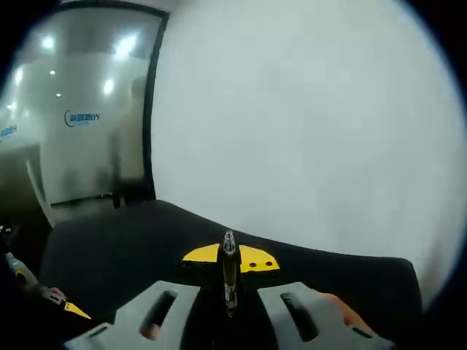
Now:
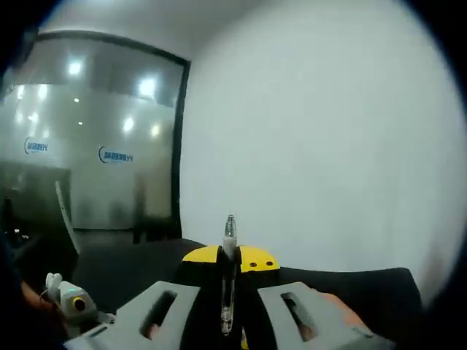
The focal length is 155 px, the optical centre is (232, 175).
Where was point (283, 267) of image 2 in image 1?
[267, 238]
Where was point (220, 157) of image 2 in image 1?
[193, 103]
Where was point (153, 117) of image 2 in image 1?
[125, 71]
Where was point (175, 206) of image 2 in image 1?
[150, 165]
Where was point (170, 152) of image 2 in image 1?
[143, 106]
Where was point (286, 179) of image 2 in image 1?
[272, 123]
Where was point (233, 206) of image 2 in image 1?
[207, 160]
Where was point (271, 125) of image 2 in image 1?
[254, 60]
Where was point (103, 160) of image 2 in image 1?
[69, 124]
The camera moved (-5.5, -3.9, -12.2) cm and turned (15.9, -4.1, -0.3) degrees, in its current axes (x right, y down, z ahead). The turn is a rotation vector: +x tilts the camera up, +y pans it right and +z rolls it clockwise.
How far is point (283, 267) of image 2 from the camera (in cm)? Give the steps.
In image 1: (267, 238)
Lens distortion: too large to triangulate
Depth by eye ≈ 48.6 cm
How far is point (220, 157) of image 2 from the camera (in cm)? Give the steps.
In image 1: (193, 103)
Lens distortion: too large to triangulate
Depth by eye ≈ 75.4 cm
